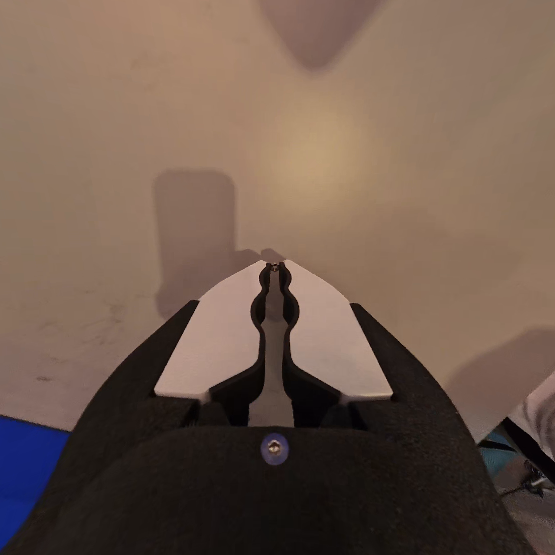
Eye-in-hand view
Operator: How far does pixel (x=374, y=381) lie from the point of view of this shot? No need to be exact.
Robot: Approximately 7cm.
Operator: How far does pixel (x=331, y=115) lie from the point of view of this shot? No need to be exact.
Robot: Approximately 14cm.
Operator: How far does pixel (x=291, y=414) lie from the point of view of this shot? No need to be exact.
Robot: Approximately 22cm.
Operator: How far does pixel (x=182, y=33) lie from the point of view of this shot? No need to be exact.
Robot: Approximately 12cm.
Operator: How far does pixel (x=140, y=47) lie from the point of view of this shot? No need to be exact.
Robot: Approximately 12cm.
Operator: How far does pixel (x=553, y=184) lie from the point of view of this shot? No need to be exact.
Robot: Approximately 16cm.
